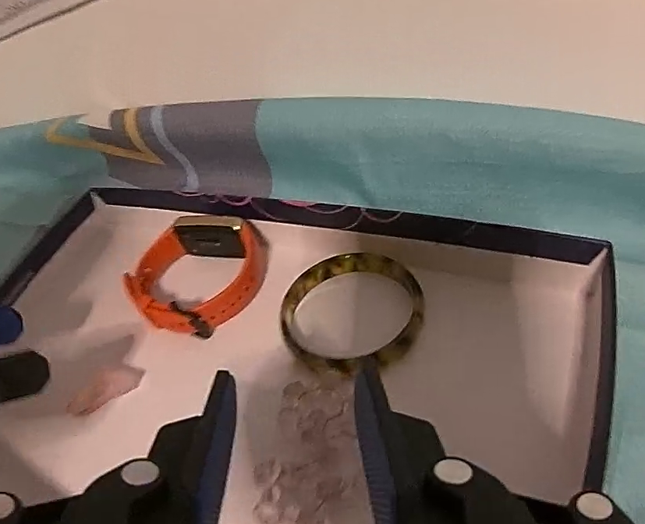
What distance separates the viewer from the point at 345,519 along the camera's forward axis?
0.146m

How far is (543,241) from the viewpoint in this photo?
18.0 cm

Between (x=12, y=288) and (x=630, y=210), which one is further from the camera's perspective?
(x=12, y=288)

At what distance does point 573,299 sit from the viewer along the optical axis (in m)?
0.184

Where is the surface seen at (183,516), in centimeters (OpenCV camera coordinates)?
(-2.3, 4.3, 6.9)

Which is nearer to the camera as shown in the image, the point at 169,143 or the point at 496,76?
the point at 496,76

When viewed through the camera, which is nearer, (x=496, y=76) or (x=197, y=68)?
(x=496, y=76)

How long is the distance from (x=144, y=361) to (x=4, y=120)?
1.360ft

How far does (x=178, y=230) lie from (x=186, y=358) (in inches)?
2.83

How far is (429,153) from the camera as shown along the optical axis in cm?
24.7

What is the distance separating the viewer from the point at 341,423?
0.564ft

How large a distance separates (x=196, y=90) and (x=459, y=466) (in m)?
0.301

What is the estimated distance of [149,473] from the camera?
7.4 centimetres

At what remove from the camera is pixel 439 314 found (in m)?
0.197

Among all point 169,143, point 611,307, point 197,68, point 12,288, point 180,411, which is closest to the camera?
point 611,307

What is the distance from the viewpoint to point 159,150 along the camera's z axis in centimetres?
33.6

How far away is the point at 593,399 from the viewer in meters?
0.139

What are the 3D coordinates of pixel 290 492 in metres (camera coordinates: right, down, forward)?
(-0.011, 0.083, 0.157)

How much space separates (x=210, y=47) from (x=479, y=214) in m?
0.195

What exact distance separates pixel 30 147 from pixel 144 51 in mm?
199

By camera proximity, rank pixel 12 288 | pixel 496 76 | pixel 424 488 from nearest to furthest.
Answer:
pixel 424 488, pixel 496 76, pixel 12 288

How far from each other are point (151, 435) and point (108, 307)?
91 millimetres

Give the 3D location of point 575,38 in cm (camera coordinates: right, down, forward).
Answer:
(12.4, -10.7, 18.8)
